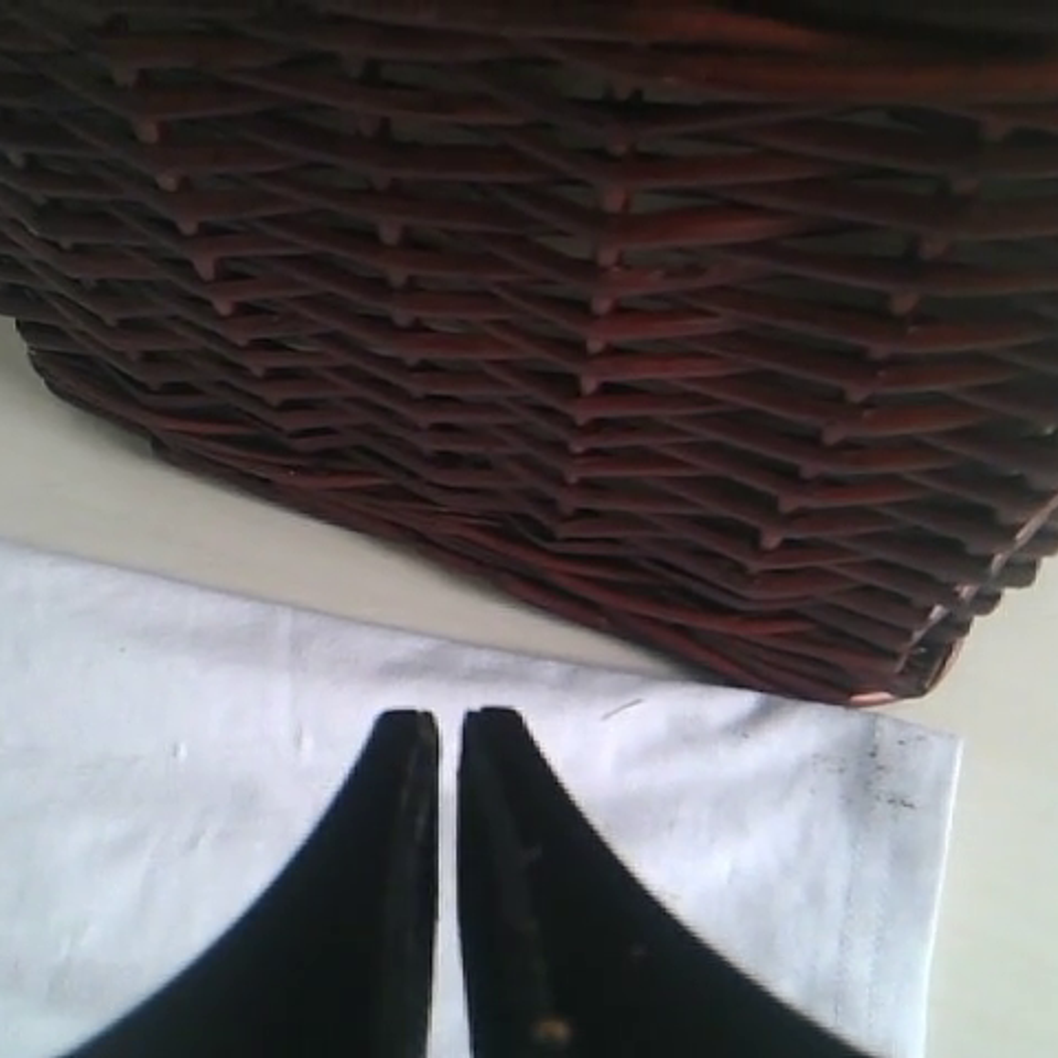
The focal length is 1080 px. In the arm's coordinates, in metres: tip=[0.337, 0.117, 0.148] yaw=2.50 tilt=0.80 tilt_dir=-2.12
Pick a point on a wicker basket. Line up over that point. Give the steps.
Wicker basket: pixel (721, 329)
Going straight down, the gripper lands at: (488, 907)
Error right in the image ≈ 0.043 m
Error up in the image ≈ 0.081 m
Image right, in the arm's axes = (cos(yaw), sin(yaw)) = (cos(2.50), sin(2.50)) = (-0.801, 0.598)
Image up, in the arm's axes = (-sin(yaw), cos(yaw)) = (-0.598, -0.801)
Move = error right × image right + error up × image up = 0.043 × (-0.801, 0.598) + 0.081 × (-0.598, -0.801) = (-0.083, -0.039) m
Goal = tip + move = (0.337, 0.117) + (-0.083, -0.039) = (0.254, 0.078) m
Distance to move = √((-0.083)² + (-0.039)²) = 0.092 m
Lined up to begin with (within 0.02 m)? 0.092 ≥ 0.02, so no
